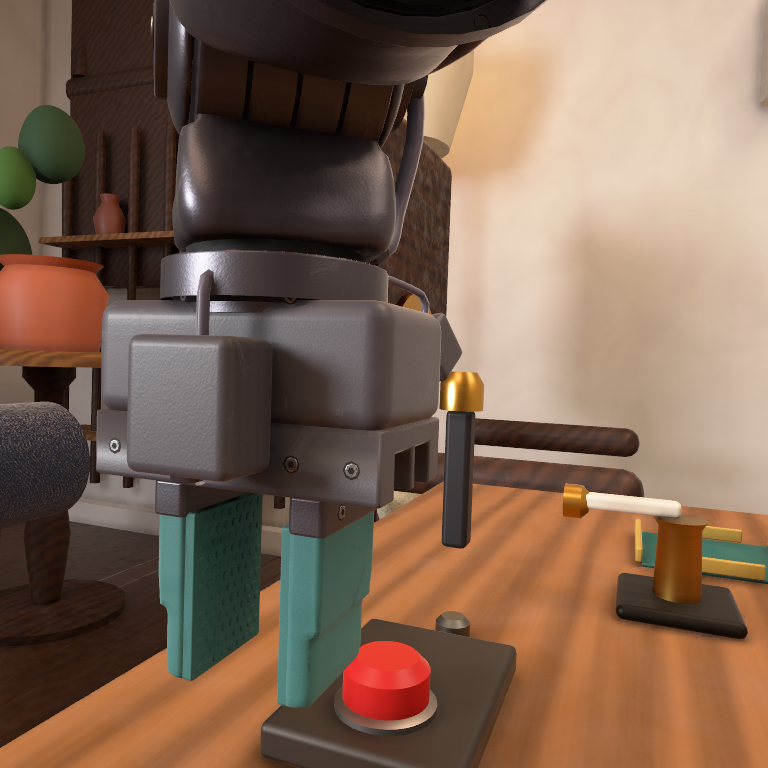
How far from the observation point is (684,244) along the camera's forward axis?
8.442ft

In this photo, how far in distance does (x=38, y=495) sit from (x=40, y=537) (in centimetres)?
99.4

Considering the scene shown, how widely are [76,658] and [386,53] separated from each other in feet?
7.852

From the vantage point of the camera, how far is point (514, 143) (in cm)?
281.2

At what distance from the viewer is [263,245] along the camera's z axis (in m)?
0.172

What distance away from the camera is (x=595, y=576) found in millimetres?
583

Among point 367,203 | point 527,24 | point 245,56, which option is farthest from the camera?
point 527,24

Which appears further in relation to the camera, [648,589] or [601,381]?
[601,381]

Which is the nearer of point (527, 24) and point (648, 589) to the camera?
point (648, 589)

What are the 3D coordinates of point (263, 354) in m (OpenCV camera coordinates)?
(-0.031, -0.008, 0.165)

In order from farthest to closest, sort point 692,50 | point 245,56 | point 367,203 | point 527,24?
point 527,24 → point 692,50 → point 367,203 → point 245,56

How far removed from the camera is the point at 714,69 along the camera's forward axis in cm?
251.8

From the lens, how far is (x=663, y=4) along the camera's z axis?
2.580 m

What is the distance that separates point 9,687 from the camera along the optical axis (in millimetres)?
1879

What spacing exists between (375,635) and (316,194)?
312 millimetres

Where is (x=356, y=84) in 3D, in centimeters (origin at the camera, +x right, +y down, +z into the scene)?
(-0.8, -8.3, 17.6)

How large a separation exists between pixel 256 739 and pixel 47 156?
244.6 centimetres

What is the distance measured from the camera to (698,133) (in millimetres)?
2545

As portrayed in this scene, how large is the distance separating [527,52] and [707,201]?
1015mm

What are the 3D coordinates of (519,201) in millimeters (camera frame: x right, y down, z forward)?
(602, -811, 2811)

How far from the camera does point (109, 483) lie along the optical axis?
371.8 cm

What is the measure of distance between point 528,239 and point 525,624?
8.290ft

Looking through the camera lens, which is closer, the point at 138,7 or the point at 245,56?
the point at 245,56
